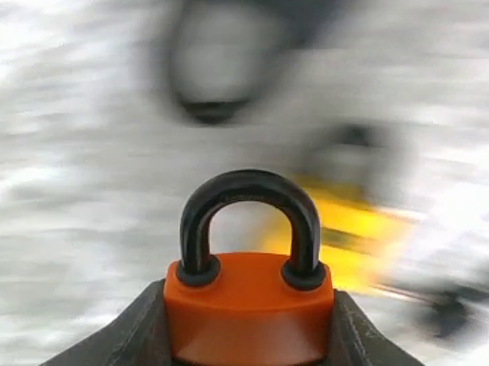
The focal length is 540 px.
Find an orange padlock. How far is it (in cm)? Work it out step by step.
Position in the image: (248, 310)
Endpoints: (165, 282), (334, 293)
Span in the image = sqrt((334 - 165)^2 + (293 - 282)^2) = 169 px
Real span ≈ 4.2 cm
Distance from the camera = focal length * real span / span in the image = 540 * 4.2 / 169 = 13.4 cm
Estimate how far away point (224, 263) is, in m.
0.138
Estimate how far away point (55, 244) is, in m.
0.193
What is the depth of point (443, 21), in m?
0.185
